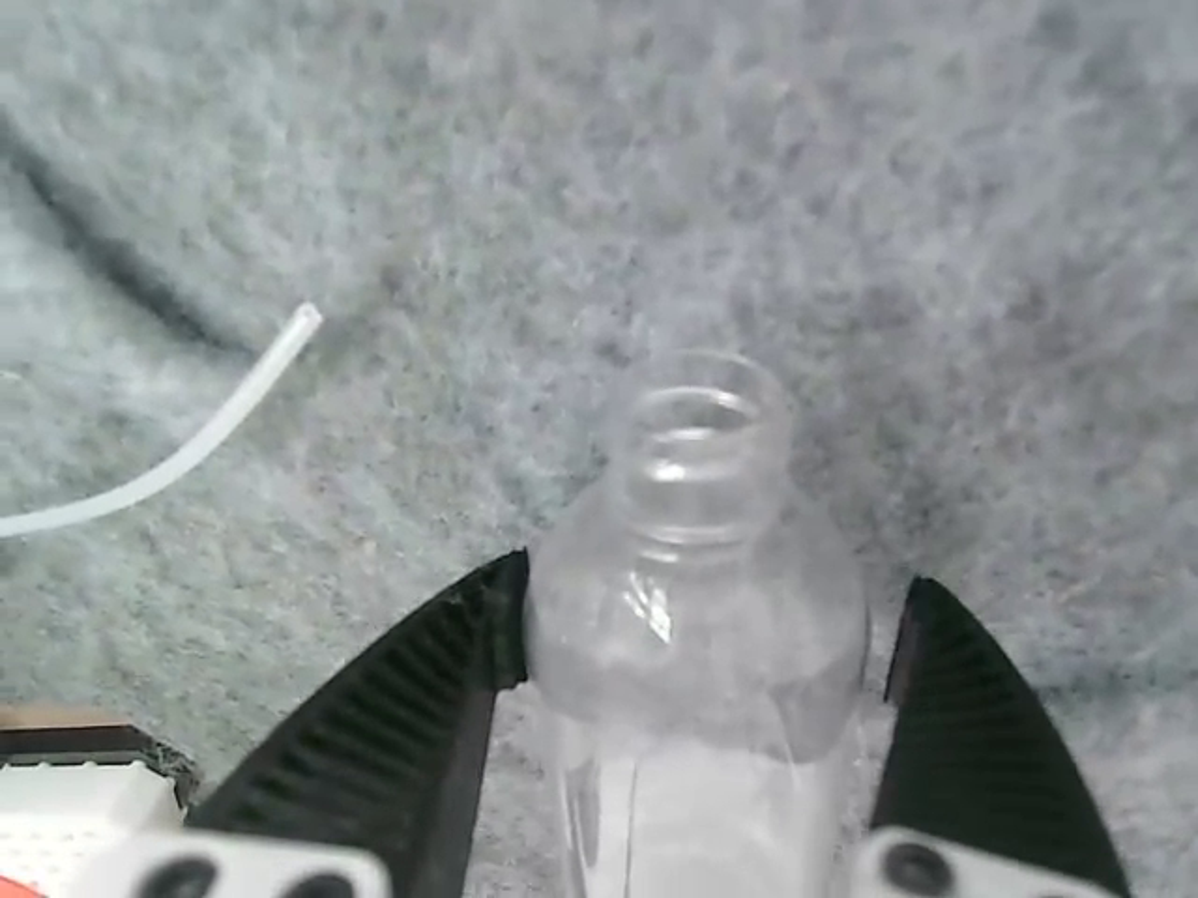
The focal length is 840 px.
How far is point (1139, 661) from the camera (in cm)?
12.0
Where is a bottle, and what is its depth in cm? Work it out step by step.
Position in the image: (697, 622)
Edges: (526, 624), (867, 624)
Apparent span = 867 - 526 = 341 px
Real span ≈ 4.7 cm
Distance from the camera = focal length × real span / apparent span = 840 × 4.7 / 341 = 11.6 cm
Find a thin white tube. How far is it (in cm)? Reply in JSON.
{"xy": [292, 337], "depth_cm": 11.0}
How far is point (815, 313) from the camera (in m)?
0.098
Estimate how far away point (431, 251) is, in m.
0.103
